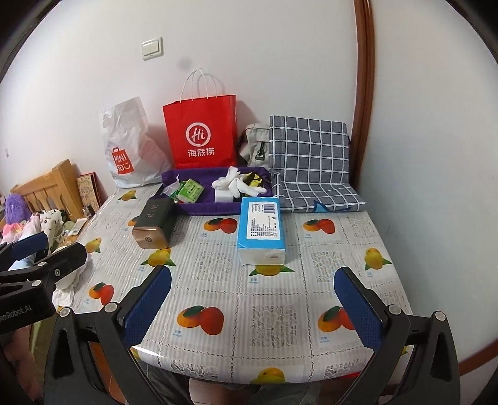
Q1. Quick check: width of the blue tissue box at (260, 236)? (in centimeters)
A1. approx. 8.8 centimeters

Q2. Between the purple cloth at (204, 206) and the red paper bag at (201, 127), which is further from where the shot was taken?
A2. the red paper bag

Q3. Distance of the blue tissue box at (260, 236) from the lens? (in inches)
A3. approx. 14.2 inches

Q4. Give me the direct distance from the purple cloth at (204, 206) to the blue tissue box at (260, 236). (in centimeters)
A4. approx. 18.9 centimeters

